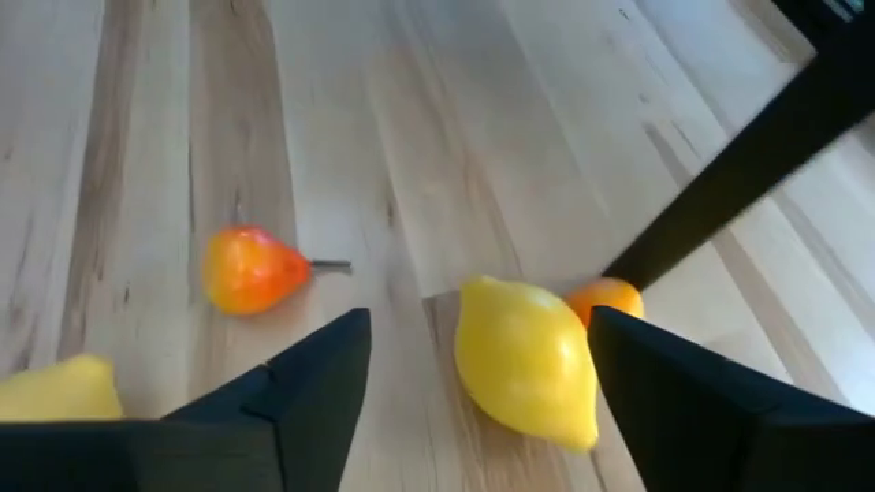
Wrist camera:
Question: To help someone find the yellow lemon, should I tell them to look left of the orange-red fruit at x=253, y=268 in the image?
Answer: no

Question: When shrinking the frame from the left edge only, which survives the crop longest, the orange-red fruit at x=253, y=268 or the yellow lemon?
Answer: the yellow lemon

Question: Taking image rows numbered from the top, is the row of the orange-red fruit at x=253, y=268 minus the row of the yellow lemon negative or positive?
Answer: negative

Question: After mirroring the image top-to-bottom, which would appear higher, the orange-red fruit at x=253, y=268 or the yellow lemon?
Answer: the yellow lemon

